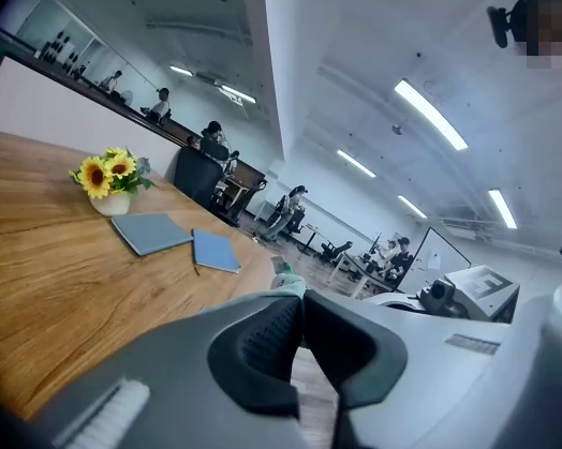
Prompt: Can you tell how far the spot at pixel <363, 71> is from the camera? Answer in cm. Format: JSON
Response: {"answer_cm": 167.5}

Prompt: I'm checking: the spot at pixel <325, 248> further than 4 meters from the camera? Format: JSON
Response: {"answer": true}

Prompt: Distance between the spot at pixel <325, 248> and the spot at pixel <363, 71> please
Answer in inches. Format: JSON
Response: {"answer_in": 174.7}

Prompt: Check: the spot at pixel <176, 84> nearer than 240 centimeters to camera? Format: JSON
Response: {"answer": false}

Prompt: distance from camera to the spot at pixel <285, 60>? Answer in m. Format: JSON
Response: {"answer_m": 1.350}

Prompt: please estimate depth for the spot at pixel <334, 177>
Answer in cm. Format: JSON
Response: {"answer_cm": 474.4}

